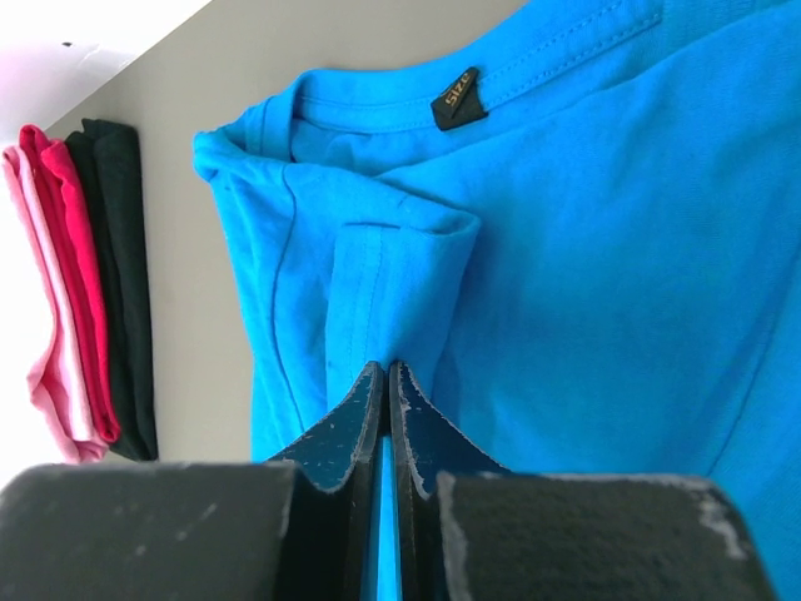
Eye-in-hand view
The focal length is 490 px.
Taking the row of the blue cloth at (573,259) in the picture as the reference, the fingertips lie below it.
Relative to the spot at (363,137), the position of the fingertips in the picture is lower.
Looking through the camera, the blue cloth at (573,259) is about 13.7 cm away.
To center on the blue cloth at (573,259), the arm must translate right.
